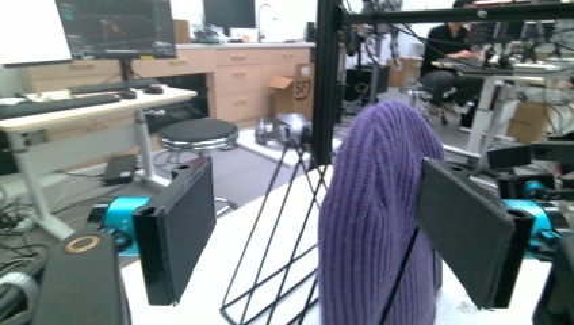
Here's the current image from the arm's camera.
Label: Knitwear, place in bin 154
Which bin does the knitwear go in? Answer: Bin 154
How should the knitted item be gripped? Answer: Close the jaws gently around it, taking care not to snag the knit on the wires.
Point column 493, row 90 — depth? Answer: 2.18m
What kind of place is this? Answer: A cluttered lab or workshop
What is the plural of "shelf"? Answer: Shelves
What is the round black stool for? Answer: It is for sitting on while working.
